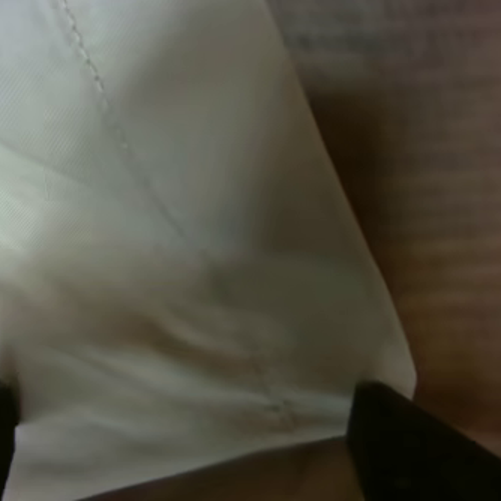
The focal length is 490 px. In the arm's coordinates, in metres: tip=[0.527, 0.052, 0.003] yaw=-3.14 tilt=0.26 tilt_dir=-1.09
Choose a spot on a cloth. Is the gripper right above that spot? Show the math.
Cloth: at (18, 165)
Going straight down, the gripper lands at: (186, 389)
Gap right in the image ≈ -0.034 m
Gap up in the image ≈ 0.046 m
Image right, in the arm's axes = (cos(yaw), sin(yaw)) = (cos(-3.14), sin(-3.14)) = (-1.000, -0.002)
Image up, in the arm's axes = (-sin(yaw), cos(yaw)) = (0.002, -1.000)
Move = gap right × image right + gap up × image up = -0.034 × (-1.000, -0.002) + 0.046 × (0.002, -1.000) = (0.034, -0.046) m
Goal = tip + move = (0.527, 0.052) + (0.034, -0.046) = (0.561, 0.006) m
Length of the move = √(0.034² + (-0.046)²) = 0.057 m
Lined up (within 0.02 m)? 0.057 ≥ 0.02, so no
